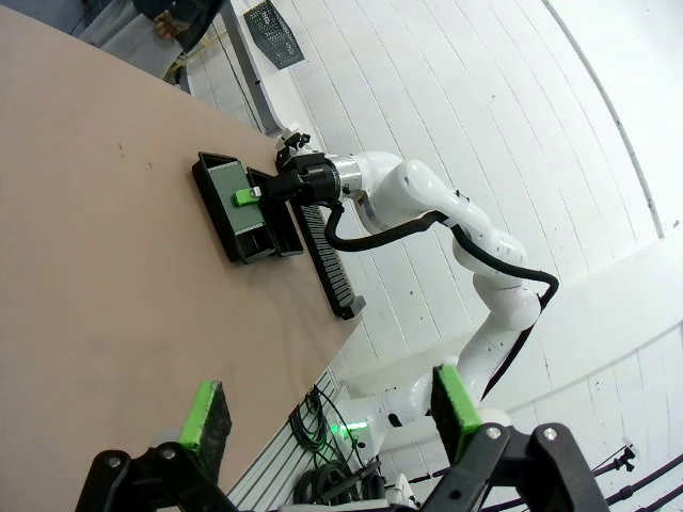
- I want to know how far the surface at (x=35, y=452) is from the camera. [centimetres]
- Estimated at 18.8 cm.
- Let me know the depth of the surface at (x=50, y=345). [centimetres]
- I'd estimate 24.3 cm.
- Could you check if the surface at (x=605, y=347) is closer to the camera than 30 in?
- no
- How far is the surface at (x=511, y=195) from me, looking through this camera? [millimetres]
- 1978 mm or so.
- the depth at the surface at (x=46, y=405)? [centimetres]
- That's 21.6 cm.
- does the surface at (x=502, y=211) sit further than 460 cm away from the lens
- no
